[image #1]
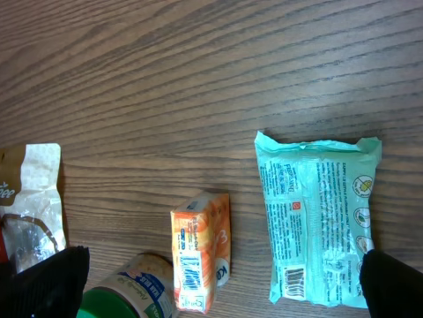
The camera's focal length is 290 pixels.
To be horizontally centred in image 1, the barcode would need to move left.
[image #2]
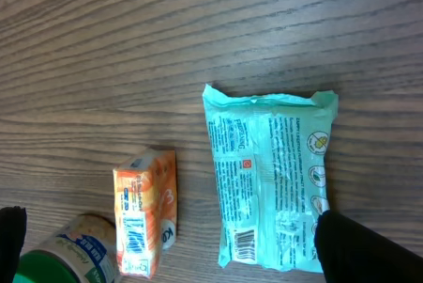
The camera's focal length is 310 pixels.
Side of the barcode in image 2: left.
